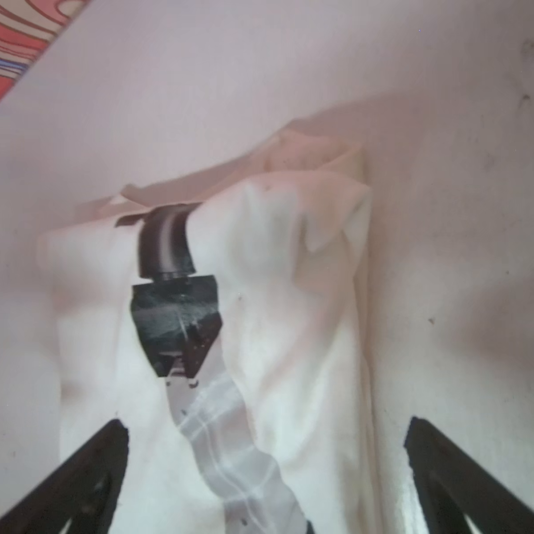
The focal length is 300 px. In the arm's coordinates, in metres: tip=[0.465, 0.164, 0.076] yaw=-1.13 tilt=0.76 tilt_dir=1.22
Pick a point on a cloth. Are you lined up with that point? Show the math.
Cloth: pixel (279, 223)
Spot straight below the gripper: (304, 402)
Error right in the picture ≈ -0.006 m
Error up in the picture ≈ 0.068 m
Picture right, in the arm's axes = (cos(yaw), sin(yaw)) = (cos(-1.13), sin(-1.13)) = (0.427, -0.904)
Picture up, in the arm's axes = (-sin(yaw), cos(yaw)) = (0.904, 0.427)
Move = error right * picture right + error up * picture up = -0.006 * (0.427, -0.904) + 0.068 * (0.904, 0.427) = (0.059, 0.034) m
Goal = tip + move = (0.465, 0.164) + (0.059, 0.034) = (0.524, 0.198) m
Length of the move = sqrt(0.059^2 + 0.034^2) = 0.068 m
Lined up (within 0.02 m)? 0.068 >= 0.02, so no
